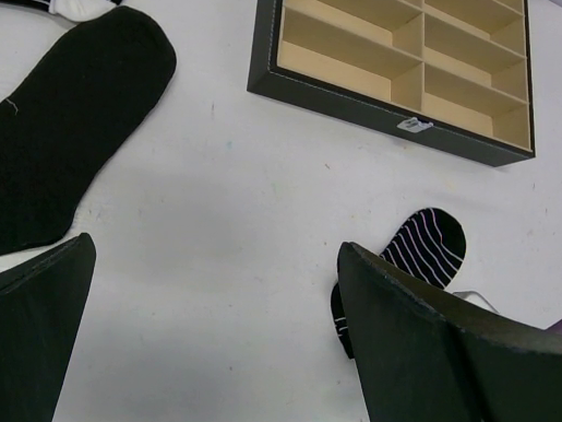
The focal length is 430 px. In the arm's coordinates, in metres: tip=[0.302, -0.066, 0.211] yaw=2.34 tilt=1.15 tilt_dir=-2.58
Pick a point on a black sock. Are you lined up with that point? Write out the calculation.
Black sock: pixel (428, 247)
Going straight down, the gripper lands at: (120, 272)
Error right in the image ≈ 0.311 m
Error up in the image ≈ 0.033 m
Image right, in the arm's axes = (cos(yaw), sin(yaw)) = (cos(2.34), sin(2.34)) = (-0.696, 0.718)
Image up, in the arm's axes = (-sin(yaw), cos(yaw)) = (-0.718, -0.696)
Move = error right · image right + error up · image up = 0.311 · (-0.696, 0.718) + 0.033 · (-0.718, -0.696) = (-0.240, 0.200) m
Goal = tip + move = (0.302, -0.066) + (-0.240, 0.200) = (0.062, 0.134) m
Length of the move = √((-0.240)² + 0.200²) = 0.312 m
Lined up (within 0.02 m)? 0.312 ≥ 0.02, so no
